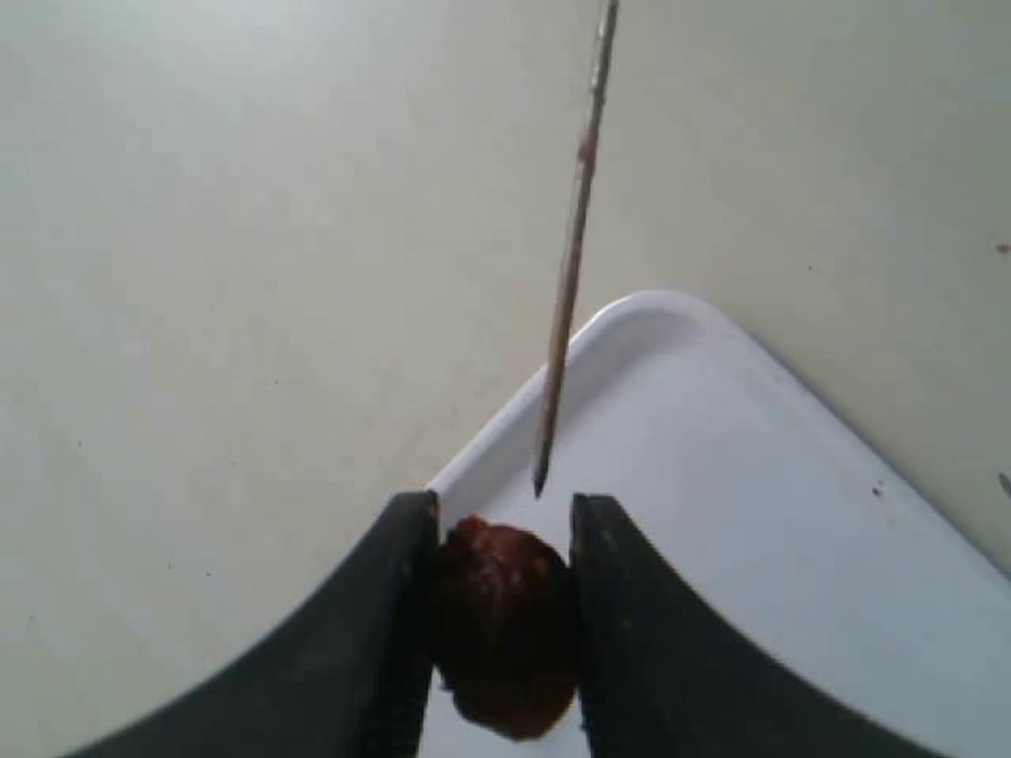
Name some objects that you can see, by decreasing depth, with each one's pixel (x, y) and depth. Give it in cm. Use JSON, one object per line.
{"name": "wooden skewer", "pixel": [567, 285], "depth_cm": 26.7}
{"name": "white plastic tray", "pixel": [773, 509], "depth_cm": 24.0}

